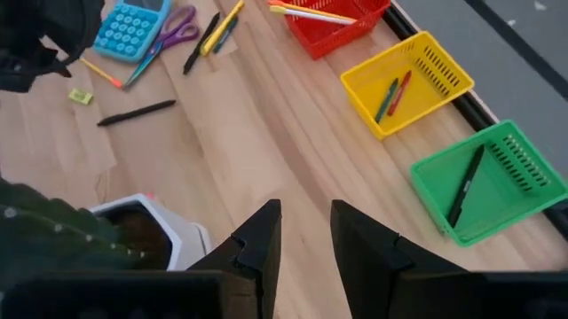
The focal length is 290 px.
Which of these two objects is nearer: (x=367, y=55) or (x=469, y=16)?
(x=367, y=55)

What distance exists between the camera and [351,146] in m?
0.445

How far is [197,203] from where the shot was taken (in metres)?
0.439

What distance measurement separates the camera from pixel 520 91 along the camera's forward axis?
1279mm

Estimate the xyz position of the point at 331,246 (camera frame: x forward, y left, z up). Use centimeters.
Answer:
(40.1, -6.9, -11.9)

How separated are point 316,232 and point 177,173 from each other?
237 millimetres

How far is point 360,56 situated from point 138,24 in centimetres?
41.5

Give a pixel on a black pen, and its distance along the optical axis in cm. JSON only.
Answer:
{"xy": [466, 185], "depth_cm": 40.0}

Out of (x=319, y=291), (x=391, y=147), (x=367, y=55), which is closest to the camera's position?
(x=319, y=291)

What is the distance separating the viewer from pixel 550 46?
52.51 inches

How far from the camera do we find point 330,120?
0.463 metres

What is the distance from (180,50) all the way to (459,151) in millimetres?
500

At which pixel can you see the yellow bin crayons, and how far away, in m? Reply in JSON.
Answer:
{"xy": [400, 91], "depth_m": 0.457}

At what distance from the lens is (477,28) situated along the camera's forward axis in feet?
4.616

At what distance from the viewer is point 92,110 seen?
515 millimetres

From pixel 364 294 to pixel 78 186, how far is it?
1.739ft

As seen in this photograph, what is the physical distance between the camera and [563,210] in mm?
369

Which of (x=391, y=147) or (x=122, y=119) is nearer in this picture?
(x=391, y=147)

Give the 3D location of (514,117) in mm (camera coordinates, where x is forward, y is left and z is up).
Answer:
(1248, -1019, 193)
